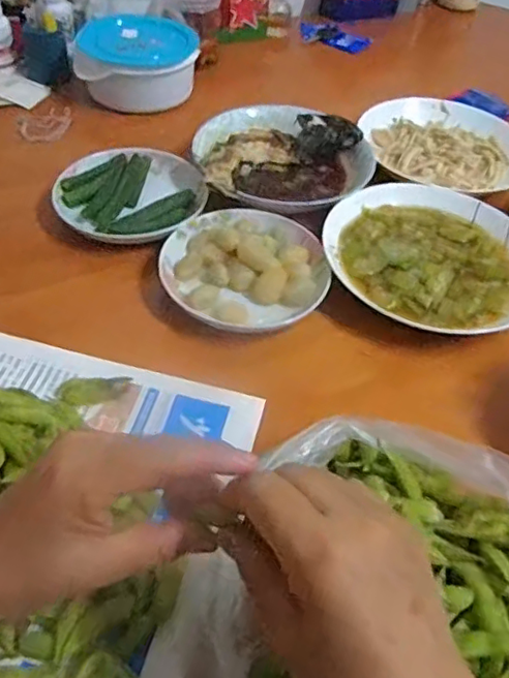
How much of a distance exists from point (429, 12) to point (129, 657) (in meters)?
1.19

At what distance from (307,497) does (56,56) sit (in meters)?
0.73

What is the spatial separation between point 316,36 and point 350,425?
0.80 meters

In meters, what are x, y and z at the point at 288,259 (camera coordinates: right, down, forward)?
(0.031, -0.075, 0.559)

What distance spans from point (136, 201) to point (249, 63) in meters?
0.42

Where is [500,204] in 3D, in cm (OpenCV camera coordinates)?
(27.3, -15.1, 66.1)

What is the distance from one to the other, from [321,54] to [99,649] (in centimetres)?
91.4

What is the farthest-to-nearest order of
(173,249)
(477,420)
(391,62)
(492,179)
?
1. (391,62)
2. (492,179)
3. (173,249)
4. (477,420)

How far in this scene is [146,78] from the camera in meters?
0.74

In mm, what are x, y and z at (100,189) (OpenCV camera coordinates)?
(-158, -155, 609)

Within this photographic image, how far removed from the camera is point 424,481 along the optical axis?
0.41 meters

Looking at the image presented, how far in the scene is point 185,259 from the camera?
0.56m

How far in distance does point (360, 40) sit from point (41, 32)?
0.51 m

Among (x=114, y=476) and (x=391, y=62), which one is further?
(x=391, y=62)

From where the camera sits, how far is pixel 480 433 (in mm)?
493

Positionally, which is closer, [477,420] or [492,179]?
[477,420]

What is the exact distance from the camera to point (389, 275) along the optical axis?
55.9cm

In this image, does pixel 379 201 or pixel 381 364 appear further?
pixel 379 201

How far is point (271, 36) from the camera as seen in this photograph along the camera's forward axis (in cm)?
95.3

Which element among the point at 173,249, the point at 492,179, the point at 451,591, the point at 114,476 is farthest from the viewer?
the point at 492,179

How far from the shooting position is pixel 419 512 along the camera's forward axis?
1.262 ft

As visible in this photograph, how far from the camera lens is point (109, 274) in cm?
57.3

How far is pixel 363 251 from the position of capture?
22.80 inches
